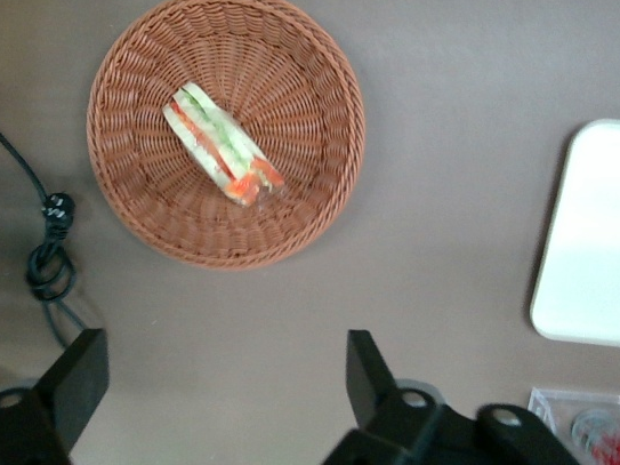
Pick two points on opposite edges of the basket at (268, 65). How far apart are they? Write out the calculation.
Real span ~ 29.1 cm
Edge pixels: (88, 116), (363, 141)
Span in pixels = sqrt((363 - 88)**2 + (141 - 116)**2) = 276 px
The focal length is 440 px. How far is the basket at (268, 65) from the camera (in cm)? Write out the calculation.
Depth = focal length * real span / span in pixels = 440 * 29.1 / 276 = 46.4 cm
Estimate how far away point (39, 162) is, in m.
0.535
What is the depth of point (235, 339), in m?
0.571
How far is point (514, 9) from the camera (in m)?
0.480
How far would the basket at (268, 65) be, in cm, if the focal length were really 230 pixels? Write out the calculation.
Depth = focal length * real span / span in pixels = 230 * 29.1 / 276 = 24.2 cm
